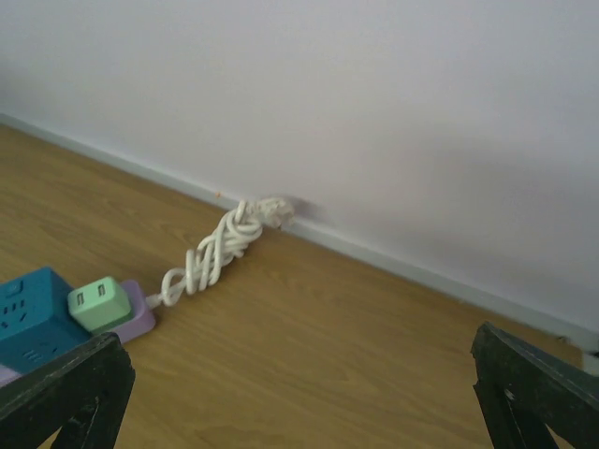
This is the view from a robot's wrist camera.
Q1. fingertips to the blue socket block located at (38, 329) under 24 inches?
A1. yep

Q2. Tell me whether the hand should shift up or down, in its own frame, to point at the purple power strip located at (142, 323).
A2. down

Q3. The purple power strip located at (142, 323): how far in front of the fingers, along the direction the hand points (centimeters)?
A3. around 21.1 centimeters

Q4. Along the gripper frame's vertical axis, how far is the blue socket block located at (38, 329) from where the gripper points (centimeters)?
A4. down 12.9 centimeters

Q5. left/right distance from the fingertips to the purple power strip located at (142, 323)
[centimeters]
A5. left 15.8 centimeters

